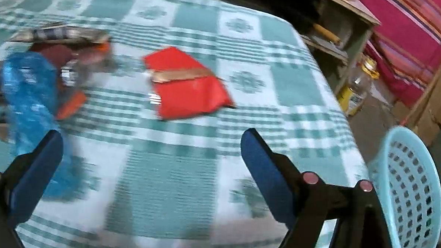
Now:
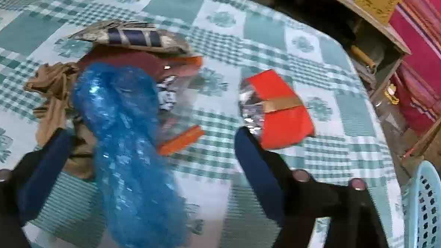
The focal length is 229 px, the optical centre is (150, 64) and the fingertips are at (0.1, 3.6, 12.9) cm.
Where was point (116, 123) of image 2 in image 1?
[19, 93]
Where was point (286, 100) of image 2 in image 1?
[185, 71]
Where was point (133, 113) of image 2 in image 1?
[30, 85]
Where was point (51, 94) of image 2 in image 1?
out of view
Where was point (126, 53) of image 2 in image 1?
[48, 47]
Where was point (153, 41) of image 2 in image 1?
[63, 35]
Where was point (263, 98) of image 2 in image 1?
[156, 71]
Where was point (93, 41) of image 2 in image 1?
[21, 41]
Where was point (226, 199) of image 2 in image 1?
[122, 160]
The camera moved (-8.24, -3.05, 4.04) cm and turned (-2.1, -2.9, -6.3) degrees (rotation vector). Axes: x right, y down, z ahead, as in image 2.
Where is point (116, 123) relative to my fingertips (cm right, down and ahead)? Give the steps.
Same point in image 1: (19, 93)
Lens distortion: too large to triangulate
Depth by eye ≈ 13.2 cm
Right of the camera ≈ -2.1 cm
Down from the camera ≈ 3.5 cm
Offset = (right, down, depth) - fingertips = (-2.1, 3.5, 13.2) - (0.1, 3.6, 12.9) = (-2.2, -0.1, 0.3) cm
Would closing now pinch that exact spot? maybe
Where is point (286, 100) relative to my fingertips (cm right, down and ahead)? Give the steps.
Same point in image 1: (185, 71)
Lens distortion: too large to triangulate
Depth by eye ≈ 18.9 cm
Right of the camera ≈ 13.0 cm
Down from the camera ≈ 3.4 cm
Offset = (right, down, depth) - fingertips = (13.0, 3.4, 18.9) - (0.1, 3.6, 12.9) = (12.9, -0.2, 6.0) cm
Would closing now pinch that exact spot? no
